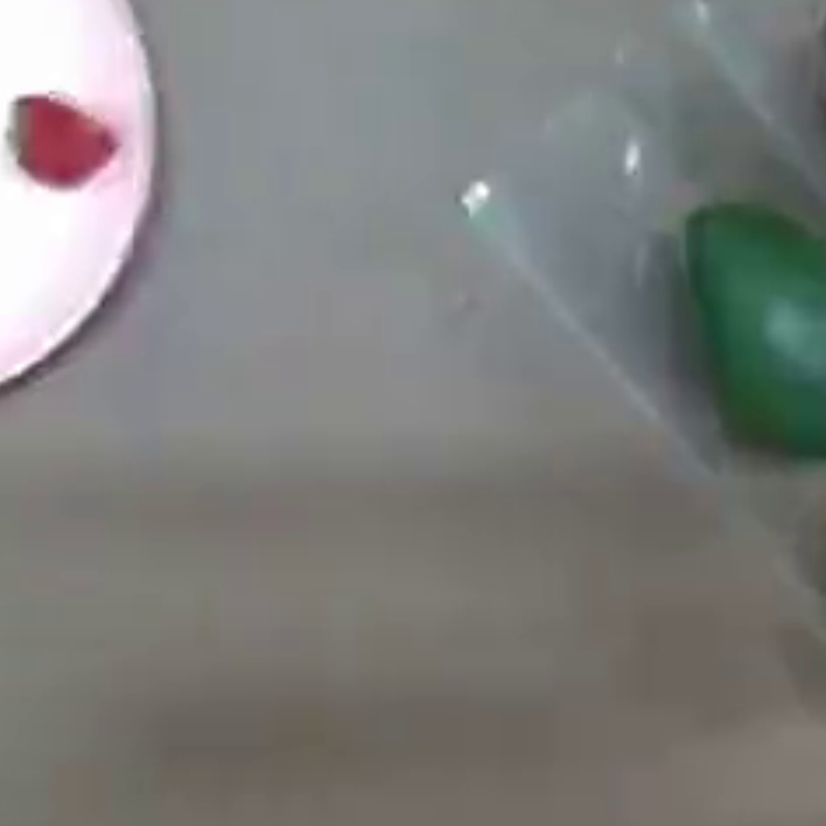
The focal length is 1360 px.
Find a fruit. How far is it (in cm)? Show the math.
Position in the image: (785, 330)
Opposite edges: (755, 209), (817, 457)
Size in the image = √((817 − 755)² + (457 − 209)²) = 256 px
Physical size ≈ 8.6 cm
Depth = focal length × physical size / size in the image = 1360 × 8.6 / 256 = 45.7 cm
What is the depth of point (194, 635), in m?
0.541
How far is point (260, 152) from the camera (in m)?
0.500
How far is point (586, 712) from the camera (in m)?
0.561
